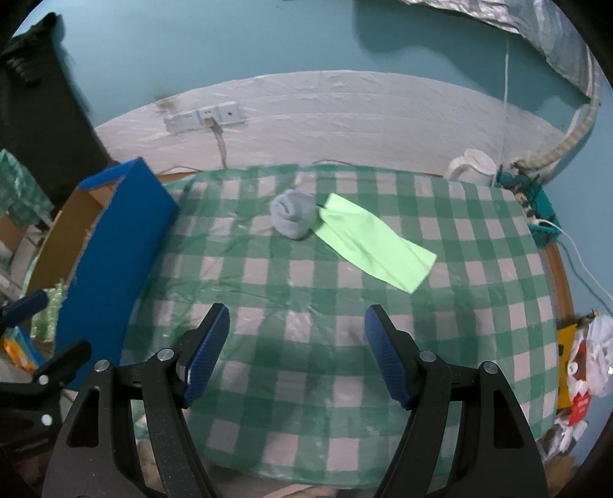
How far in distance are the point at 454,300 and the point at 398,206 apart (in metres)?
0.153

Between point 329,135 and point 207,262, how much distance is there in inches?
25.27

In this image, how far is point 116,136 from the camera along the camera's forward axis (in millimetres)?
798

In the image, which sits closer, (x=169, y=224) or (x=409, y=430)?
(x=409, y=430)

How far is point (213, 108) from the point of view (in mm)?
692

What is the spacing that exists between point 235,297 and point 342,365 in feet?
0.482

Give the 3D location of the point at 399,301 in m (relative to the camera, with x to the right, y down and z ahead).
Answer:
(0.120, 0.062, 0.254)

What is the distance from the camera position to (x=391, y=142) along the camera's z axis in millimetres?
710

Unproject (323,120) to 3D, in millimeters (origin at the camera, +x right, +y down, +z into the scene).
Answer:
(88, -420, 695)

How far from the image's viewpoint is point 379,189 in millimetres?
323

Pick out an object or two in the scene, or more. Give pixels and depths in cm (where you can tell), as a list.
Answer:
- white kettle (473, 167): 51.1 cm
- green-checked tablecloth (307, 345): 24.0 cm
- flat light-green cloth (374, 245): 28.3 cm
- teal basket (536, 207)
- rolled grey sock (293, 220): 29.1 cm

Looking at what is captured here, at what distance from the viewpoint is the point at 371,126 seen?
2.231ft

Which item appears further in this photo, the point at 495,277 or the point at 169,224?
the point at 169,224

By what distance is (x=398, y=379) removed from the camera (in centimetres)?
7.0

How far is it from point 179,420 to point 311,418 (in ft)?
0.622

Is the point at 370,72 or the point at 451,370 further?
the point at 370,72

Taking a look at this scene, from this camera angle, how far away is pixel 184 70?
55.6cm

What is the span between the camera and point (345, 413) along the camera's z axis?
0.615 ft
